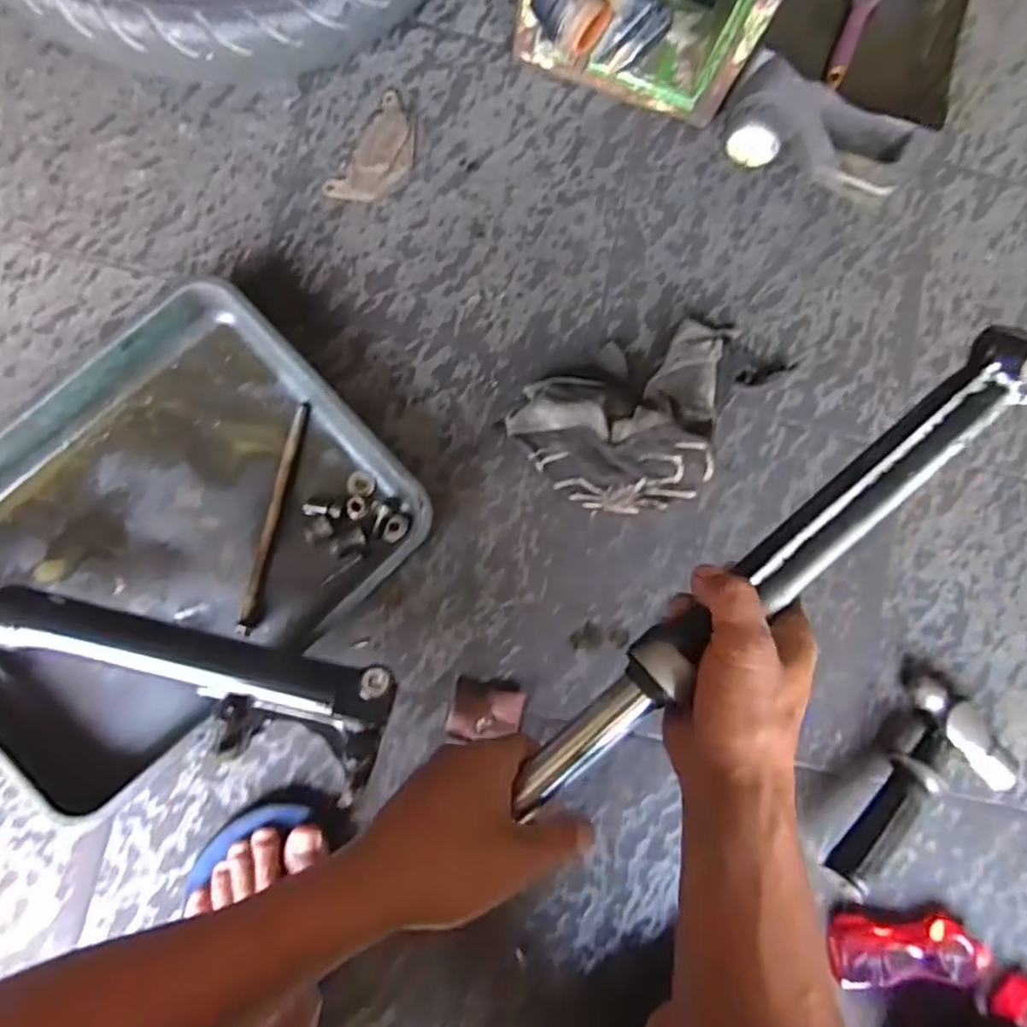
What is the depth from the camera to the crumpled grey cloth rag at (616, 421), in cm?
56.4
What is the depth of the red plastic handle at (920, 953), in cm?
55.2
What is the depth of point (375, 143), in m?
0.59
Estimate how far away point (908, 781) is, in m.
0.53
